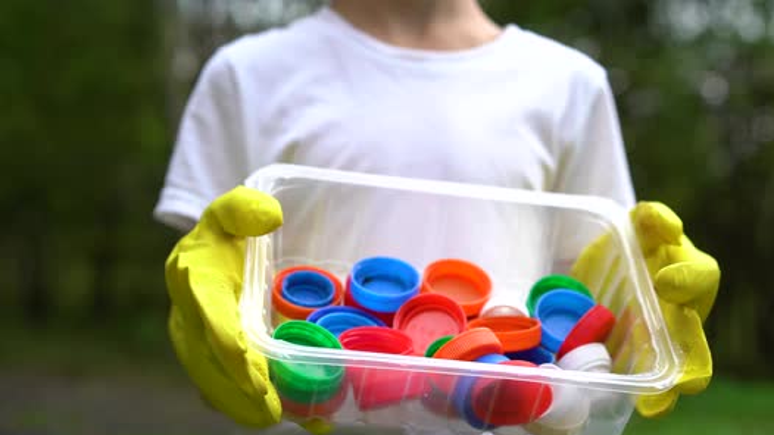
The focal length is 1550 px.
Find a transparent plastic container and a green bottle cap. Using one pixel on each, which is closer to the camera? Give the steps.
Transparent plastic container: at (478, 240), depth ≈ 89.7 cm
Green bottle cap: at (306, 372), depth ≈ 74.3 cm
Comparison: 74.3 < 89.7
Answer: green bottle cap
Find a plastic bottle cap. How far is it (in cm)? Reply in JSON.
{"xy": [378, 378], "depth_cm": 74.3}
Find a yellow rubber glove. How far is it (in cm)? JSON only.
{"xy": [219, 307], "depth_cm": 75.4}
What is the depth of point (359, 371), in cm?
74.0
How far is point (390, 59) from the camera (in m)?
0.909
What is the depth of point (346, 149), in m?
0.894
